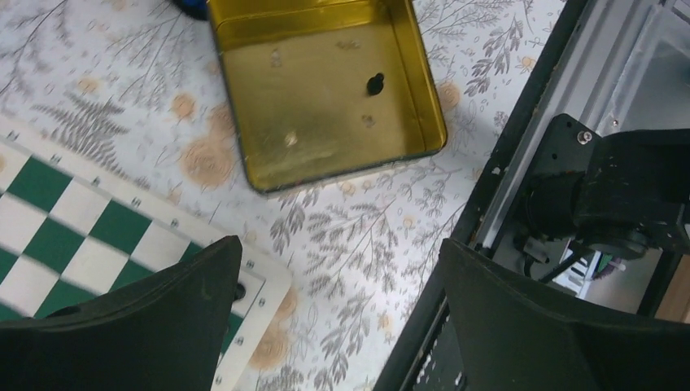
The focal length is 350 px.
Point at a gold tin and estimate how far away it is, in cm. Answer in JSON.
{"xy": [305, 49], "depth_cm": 33.4}
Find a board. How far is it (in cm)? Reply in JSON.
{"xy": [92, 234], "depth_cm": 29.2}
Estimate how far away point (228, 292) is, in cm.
13.0
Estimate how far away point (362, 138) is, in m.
0.338
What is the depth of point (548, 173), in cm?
35.9
